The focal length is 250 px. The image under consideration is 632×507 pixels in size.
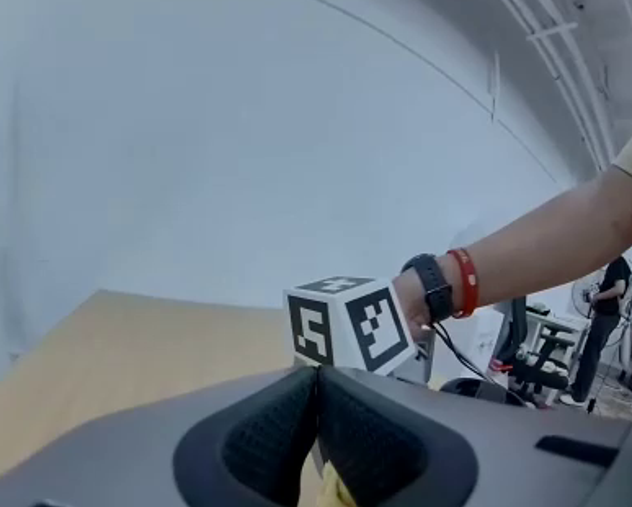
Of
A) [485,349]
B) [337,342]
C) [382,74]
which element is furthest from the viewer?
[485,349]

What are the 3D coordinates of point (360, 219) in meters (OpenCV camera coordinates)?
(0.222, -0.169, 1.221)

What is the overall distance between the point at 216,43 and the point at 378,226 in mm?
1181

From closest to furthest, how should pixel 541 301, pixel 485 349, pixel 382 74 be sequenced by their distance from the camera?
pixel 382 74
pixel 485 349
pixel 541 301

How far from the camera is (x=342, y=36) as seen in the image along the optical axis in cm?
107.2

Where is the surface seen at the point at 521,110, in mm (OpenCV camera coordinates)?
(2189, -1514, 1919)

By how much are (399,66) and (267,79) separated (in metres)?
0.86

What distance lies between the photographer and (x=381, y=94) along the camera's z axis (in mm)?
1203

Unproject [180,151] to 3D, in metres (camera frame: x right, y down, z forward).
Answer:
(-0.535, -0.399, 0.858)

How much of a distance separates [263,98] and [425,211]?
1089mm

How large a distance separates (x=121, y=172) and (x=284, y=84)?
791 millimetres

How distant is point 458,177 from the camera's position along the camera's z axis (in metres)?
1.52

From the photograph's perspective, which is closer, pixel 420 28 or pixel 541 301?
pixel 420 28

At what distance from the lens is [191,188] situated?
892 mm

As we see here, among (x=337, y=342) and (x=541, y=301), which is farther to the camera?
(x=541, y=301)

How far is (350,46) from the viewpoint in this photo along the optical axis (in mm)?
1098

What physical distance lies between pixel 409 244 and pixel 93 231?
1.51 meters

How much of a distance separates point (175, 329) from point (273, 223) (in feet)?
1.89

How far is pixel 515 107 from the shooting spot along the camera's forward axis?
1.86 metres

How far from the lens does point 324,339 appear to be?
184 millimetres

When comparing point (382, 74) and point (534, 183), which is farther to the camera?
point (534, 183)

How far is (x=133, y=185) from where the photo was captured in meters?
0.80

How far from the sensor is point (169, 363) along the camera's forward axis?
1.553ft
